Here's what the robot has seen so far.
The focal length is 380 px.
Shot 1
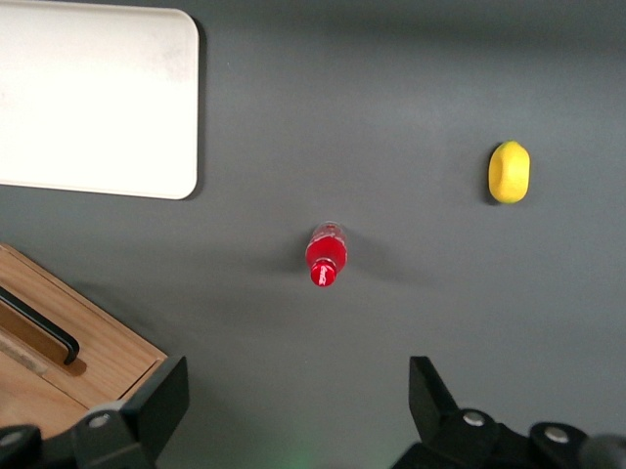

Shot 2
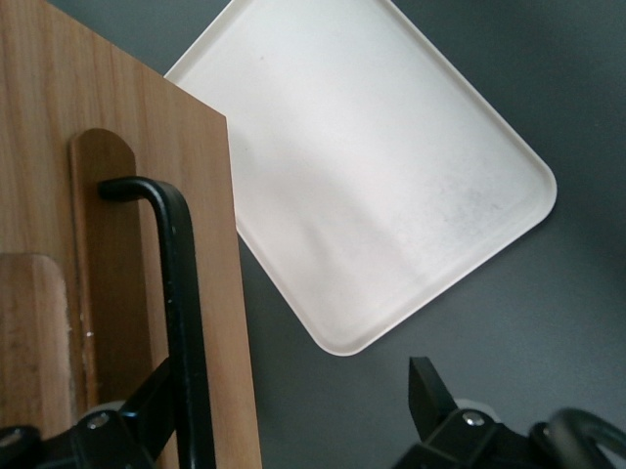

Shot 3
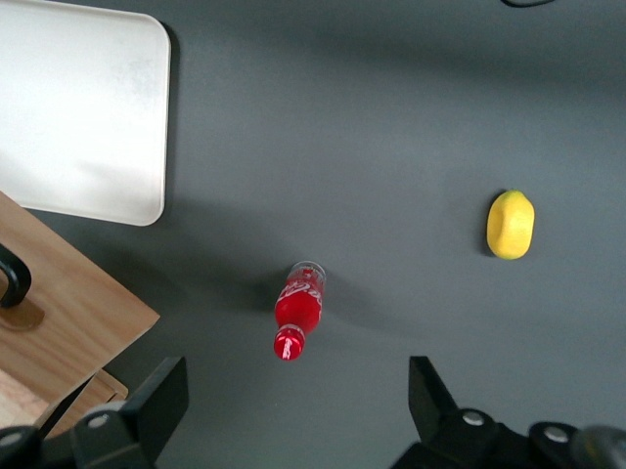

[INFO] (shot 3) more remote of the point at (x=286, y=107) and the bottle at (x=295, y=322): the point at (x=286, y=107)
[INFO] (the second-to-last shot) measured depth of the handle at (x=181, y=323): 12.2 cm
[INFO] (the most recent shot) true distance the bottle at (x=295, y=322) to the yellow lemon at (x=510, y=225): 28.0 cm
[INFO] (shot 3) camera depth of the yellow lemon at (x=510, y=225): 44.9 cm
